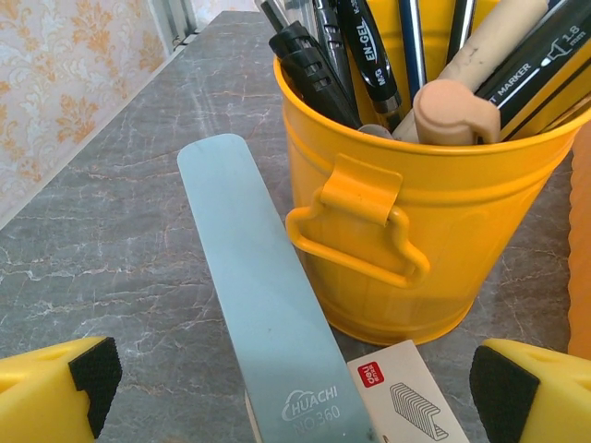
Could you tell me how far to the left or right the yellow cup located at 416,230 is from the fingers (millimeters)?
33 mm to the right.

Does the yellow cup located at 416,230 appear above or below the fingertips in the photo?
Above.

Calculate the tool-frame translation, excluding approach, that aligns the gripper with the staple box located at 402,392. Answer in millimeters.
41 mm to the right and 47 mm down.

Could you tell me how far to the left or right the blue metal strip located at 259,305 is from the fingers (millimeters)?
12 mm to the left.

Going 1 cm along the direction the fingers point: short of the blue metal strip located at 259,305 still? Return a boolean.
True

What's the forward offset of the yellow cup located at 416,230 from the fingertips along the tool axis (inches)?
Around 0.8 in.

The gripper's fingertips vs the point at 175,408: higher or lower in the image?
Higher.

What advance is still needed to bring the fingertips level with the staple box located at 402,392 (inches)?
Around 1.1 in.

